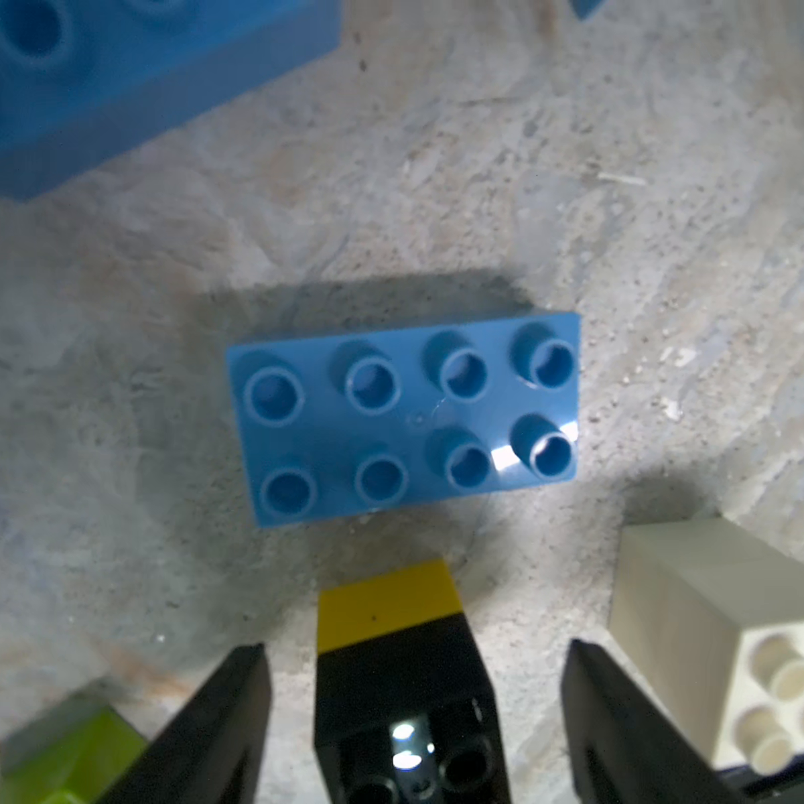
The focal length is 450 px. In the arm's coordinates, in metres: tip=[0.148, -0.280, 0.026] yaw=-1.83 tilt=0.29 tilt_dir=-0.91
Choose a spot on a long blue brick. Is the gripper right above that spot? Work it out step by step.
Long blue brick: pixel (406, 417)
Spot straight below the gripper: (414, 664)
Offset right in the picture ~ -0.001 m
Offset up in the picture ~ 0.050 m
Picture right, in the arm's axes = (cos(yaw), sin(yaw)) = (cos(-1.83), sin(-1.83)) = (-0.256, -0.967)
Picture up, in the arm's axes = (-sin(yaw), cos(yaw)) = (0.967, -0.256)
Move = offset right * picture right + offset up * picture up = -0.001 * (-0.256, -0.967) + 0.050 * (0.967, -0.256) = (0.049, -0.012) m
Target = tip + move = (0.148, -0.280) + (0.049, -0.012) = (0.197, -0.292) m
Length of the move = sqrt(0.049**2 + (-0.012)**2) = 0.050 m
Lined up (within 0.02 m)? 0.050 >= 0.02, so no
